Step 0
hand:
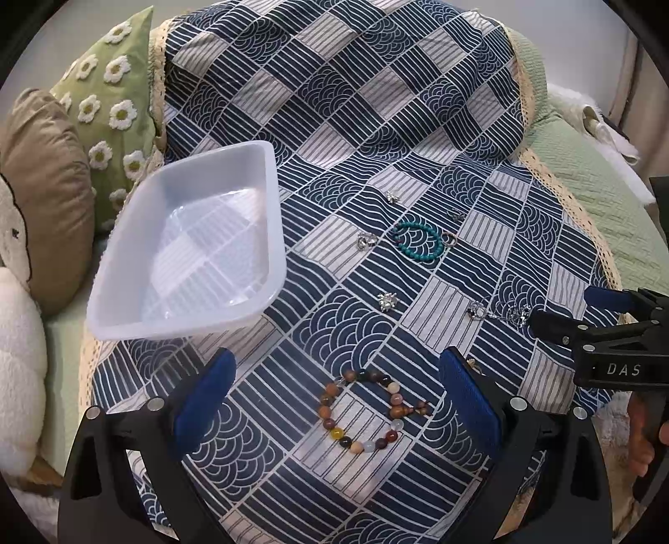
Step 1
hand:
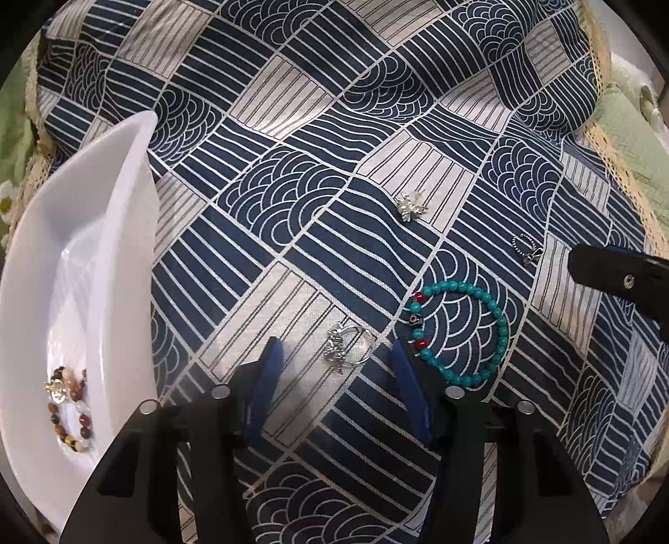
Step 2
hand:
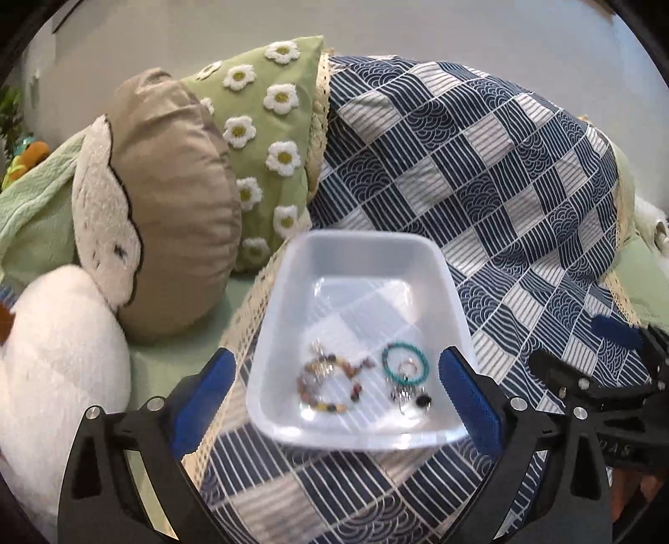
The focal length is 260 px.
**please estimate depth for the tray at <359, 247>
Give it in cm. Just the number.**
37.6

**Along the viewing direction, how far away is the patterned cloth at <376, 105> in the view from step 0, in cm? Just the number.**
36.2

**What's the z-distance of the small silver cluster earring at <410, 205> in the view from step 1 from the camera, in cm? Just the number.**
15.8

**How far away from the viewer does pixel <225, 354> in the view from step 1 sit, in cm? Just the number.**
12.6

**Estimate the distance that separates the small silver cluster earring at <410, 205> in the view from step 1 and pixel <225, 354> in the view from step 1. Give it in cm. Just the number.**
14.3

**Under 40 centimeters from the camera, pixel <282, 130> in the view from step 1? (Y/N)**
Y.

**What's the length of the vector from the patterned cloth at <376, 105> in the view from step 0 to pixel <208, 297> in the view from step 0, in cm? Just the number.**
39.1

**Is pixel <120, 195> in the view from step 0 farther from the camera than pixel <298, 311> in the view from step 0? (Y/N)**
Y.

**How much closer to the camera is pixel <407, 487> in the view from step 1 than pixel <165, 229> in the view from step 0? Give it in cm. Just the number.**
22.4

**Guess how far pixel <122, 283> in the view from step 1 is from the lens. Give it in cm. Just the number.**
9.2

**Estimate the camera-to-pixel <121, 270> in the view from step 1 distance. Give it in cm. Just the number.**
9.2

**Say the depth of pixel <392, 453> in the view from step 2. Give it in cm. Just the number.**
21.4

